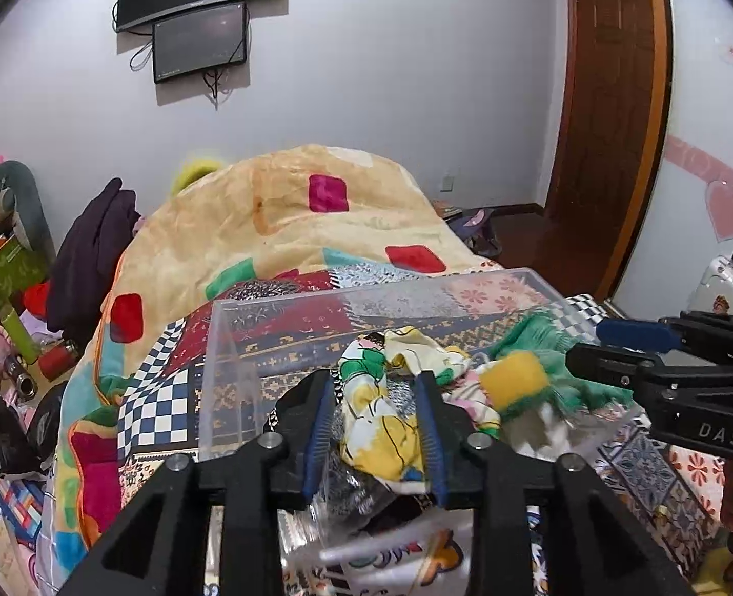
**Question:** Please report the distance between the lens and the brown door.
**Answer:** 1226mm.

**Question:** What's the z-distance of point (302,169) from the camera?
**Answer:** 625mm.

**Question:** Point to the floral yellow-green cloth.
**Answer:** (381,422)

**Question:** How far is the patchwork quilt @ (135,417) from me, looking through this camera?
**Answer:** 194mm.

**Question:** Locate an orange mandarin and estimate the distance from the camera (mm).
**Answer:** I can't find the orange mandarin in this picture.

